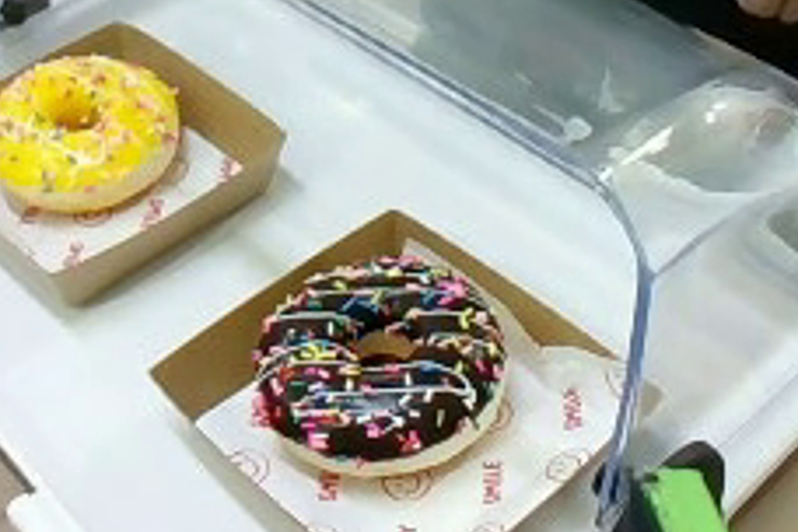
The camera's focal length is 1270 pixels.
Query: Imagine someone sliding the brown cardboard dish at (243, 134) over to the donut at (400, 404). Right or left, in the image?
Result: Right
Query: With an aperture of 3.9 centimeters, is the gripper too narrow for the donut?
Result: Yes
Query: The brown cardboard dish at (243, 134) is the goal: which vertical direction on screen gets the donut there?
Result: Up
